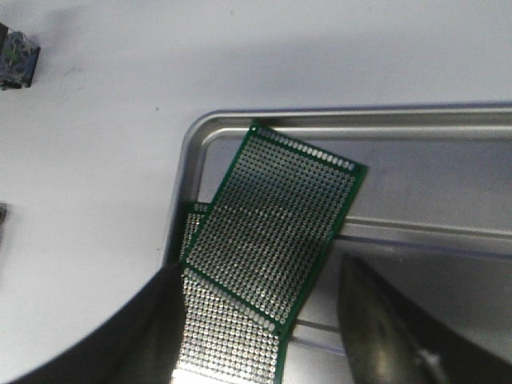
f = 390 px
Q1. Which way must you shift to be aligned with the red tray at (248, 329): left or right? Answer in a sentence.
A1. I can't see the red tray here.

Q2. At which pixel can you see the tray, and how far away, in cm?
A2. (480, 120), 16.1 cm

